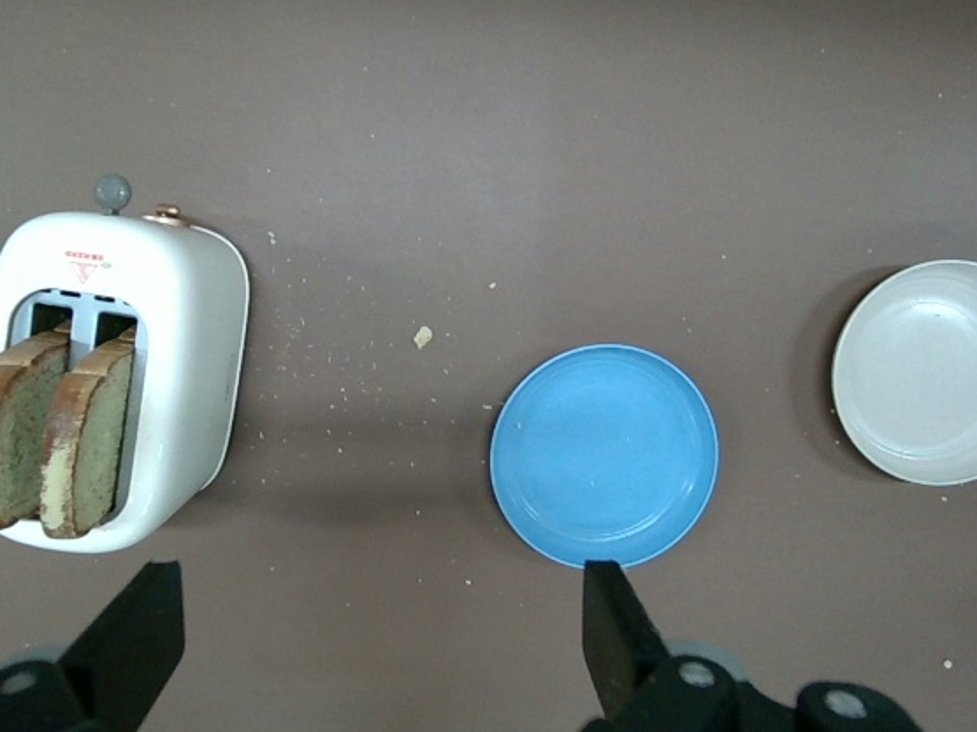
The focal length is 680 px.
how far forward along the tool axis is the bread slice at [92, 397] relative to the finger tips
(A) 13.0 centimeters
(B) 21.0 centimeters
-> (B) 21.0 centimeters
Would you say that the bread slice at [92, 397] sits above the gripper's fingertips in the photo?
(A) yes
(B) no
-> (A) yes
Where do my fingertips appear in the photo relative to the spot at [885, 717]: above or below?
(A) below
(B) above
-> (B) above
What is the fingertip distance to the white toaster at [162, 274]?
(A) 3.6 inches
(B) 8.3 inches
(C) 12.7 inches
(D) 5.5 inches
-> (C) 12.7 inches
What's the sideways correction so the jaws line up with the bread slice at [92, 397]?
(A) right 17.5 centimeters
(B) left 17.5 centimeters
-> (B) left 17.5 centimeters
